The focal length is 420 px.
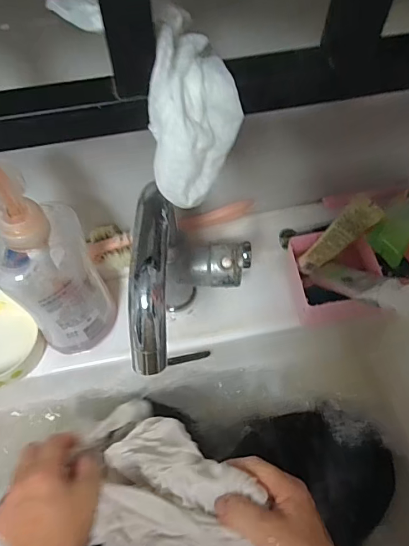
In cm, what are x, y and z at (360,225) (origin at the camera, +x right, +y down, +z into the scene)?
(16.0, -4.9, 43.4)

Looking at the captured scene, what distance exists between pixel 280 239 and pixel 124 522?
32.0 centimetres

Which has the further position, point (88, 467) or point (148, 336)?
point (88, 467)

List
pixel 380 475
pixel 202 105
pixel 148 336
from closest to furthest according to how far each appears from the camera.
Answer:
pixel 202 105 < pixel 148 336 < pixel 380 475

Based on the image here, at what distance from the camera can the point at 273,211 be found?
0.488 metres

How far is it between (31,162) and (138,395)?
0.291 meters

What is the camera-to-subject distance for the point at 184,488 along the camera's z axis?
0.367 m

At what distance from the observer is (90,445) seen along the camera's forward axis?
0.444 m

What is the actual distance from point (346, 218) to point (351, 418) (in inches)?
9.35

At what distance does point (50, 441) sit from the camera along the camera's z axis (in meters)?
0.404

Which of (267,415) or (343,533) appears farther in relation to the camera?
(267,415)

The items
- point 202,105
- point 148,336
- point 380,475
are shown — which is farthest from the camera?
point 380,475

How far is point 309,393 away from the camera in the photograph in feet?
1.709

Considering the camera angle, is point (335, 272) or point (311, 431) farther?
point (311, 431)

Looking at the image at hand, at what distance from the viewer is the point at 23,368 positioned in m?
0.430

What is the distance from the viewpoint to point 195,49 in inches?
7.58

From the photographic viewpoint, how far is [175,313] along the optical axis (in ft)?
1.549

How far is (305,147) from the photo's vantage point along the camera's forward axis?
467mm

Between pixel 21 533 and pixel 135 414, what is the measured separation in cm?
16.5

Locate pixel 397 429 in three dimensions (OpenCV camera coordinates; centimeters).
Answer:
(22.6, 18.3, 49.6)

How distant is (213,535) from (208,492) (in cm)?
3.1

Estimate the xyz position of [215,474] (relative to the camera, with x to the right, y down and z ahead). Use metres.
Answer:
(0.009, 0.171, 0.359)

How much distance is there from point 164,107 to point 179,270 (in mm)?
229
